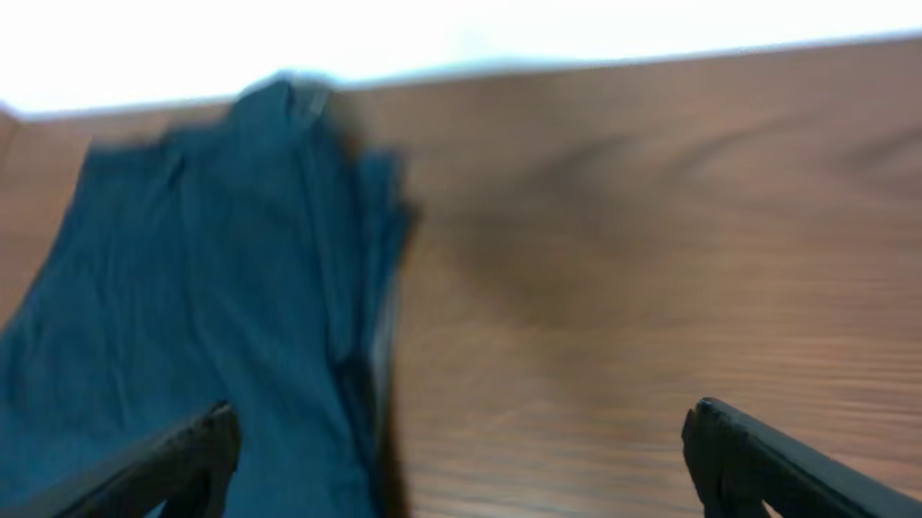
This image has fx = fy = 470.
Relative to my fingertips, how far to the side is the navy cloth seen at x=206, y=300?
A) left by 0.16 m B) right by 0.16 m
A)
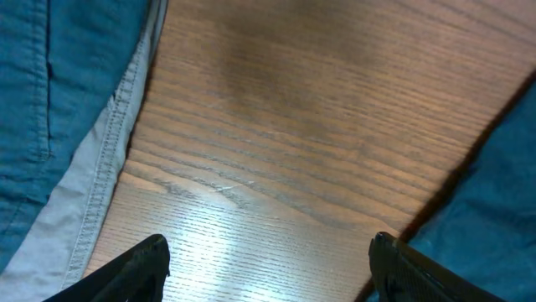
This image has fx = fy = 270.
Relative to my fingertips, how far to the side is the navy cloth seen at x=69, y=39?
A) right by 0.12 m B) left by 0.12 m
B)
